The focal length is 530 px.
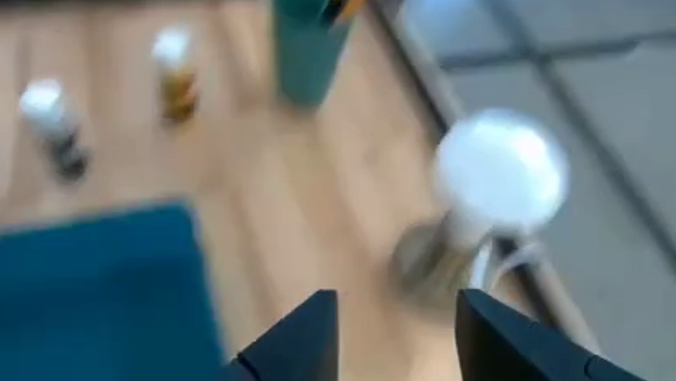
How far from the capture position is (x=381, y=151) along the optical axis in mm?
590

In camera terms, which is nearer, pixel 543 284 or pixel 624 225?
pixel 543 284

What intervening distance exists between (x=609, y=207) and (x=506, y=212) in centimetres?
162.6

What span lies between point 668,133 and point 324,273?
6.666 feet

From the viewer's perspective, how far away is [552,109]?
2.025 metres

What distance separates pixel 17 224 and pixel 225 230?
0.181 m

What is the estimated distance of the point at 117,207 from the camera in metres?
0.505

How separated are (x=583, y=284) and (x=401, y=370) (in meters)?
1.312

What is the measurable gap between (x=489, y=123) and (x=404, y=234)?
0.554ft

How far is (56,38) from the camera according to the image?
622mm

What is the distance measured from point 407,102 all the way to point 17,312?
0.450 meters

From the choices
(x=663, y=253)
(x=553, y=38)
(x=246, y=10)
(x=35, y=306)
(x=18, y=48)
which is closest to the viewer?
(x=35, y=306)

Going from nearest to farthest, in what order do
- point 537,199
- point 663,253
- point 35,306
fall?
point 537,199, point 35,306, point 663,253

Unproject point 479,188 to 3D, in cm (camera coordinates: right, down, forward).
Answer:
(9.6, -0.1, 35.8)

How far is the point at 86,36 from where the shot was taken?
0.630 metres

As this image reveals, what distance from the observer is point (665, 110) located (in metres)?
2.107

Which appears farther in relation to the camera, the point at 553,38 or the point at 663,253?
the point at 553,38

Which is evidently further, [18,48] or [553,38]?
[553,38]

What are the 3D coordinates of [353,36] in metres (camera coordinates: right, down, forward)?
(0.021, -0.195, 0.698)

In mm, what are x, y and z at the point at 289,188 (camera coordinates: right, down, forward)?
(-48, -2, 544)

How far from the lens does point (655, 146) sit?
1974 mm

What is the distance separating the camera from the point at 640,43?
7.746ft

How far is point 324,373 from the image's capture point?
0.082 meters
